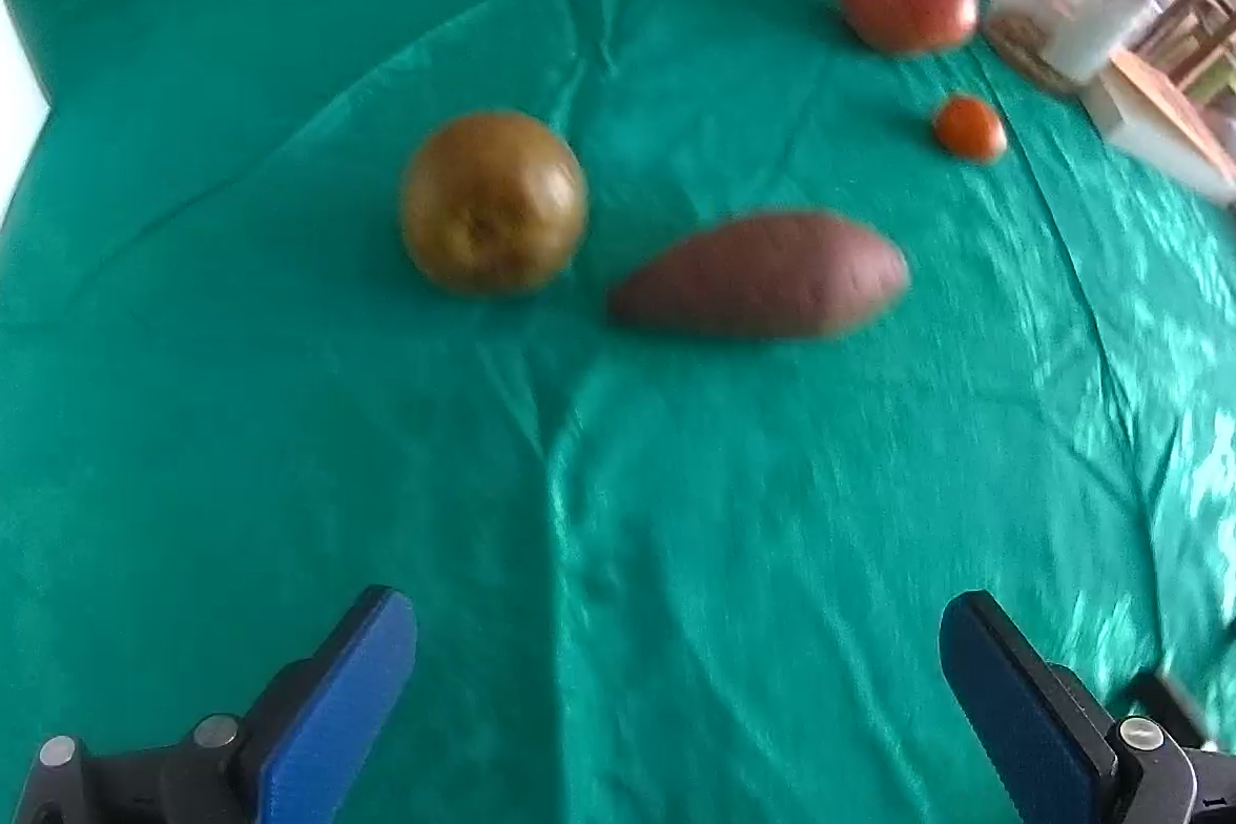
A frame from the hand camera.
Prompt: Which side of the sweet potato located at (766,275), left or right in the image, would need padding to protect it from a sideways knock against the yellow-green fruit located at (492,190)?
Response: Left.

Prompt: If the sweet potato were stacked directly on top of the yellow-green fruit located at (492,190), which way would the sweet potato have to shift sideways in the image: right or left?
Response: Left.

